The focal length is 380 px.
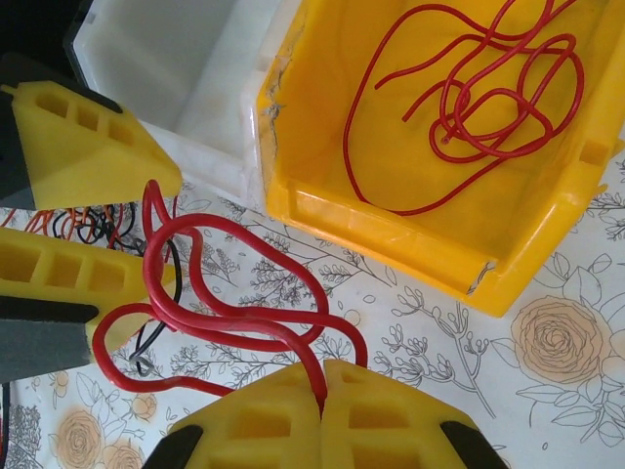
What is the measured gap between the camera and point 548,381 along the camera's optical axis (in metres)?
0.172

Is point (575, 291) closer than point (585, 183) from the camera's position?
No

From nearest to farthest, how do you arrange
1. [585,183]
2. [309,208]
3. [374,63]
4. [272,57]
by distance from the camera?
[585,183]
[272,57]
[309,208]
[374,63]

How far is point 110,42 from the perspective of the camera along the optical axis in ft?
0.666

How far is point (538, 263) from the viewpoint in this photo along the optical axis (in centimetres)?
13.2

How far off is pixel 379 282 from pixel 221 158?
10.5cm

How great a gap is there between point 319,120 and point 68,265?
12.4 cm

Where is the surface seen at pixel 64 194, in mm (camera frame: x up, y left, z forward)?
(16, 105, 158)

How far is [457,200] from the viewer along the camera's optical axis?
0.196 meters

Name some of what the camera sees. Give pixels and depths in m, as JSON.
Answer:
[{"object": "white bin", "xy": [166, 59], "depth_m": 0.237}, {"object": "yellow bin", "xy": [430, 234], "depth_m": 0.158}]

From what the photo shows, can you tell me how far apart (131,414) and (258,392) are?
21.2 cm

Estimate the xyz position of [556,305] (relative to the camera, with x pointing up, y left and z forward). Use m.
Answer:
(-0.033, -0.112, 0.176)

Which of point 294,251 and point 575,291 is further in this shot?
point 294,251

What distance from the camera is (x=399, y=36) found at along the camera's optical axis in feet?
0.716

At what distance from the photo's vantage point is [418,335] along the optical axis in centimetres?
19.3

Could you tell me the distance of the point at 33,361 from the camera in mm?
111

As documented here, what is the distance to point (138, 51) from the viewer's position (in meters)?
0.218

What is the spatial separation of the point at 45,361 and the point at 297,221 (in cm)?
11.3
